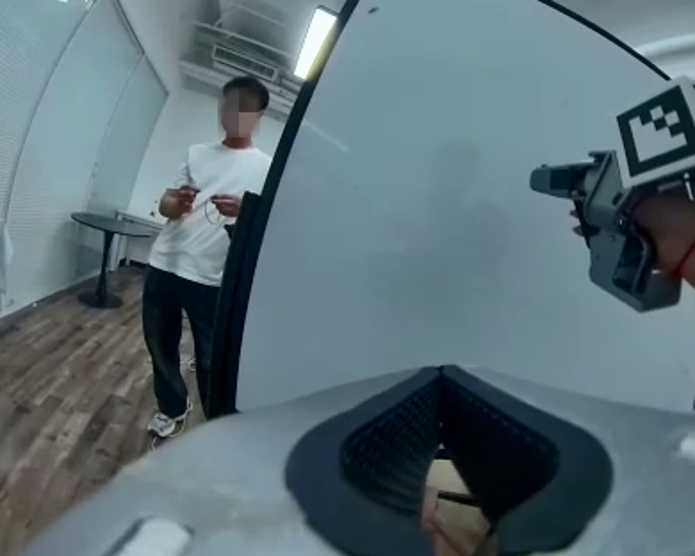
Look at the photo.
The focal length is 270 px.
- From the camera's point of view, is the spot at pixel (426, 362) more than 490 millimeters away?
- No
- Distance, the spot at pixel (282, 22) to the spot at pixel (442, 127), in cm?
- About 333.7 centimeters
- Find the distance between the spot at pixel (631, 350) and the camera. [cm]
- About 33.0 centimeters
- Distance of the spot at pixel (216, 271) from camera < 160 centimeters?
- Yes
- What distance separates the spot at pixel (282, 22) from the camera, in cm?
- About 226.2 centimeters
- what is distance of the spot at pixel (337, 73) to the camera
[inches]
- About 13.5 inches
